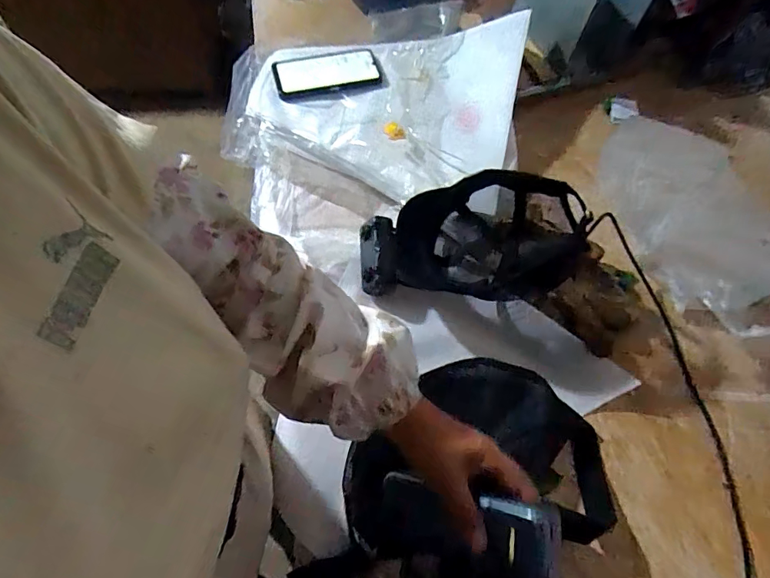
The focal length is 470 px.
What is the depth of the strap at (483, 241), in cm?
60.6
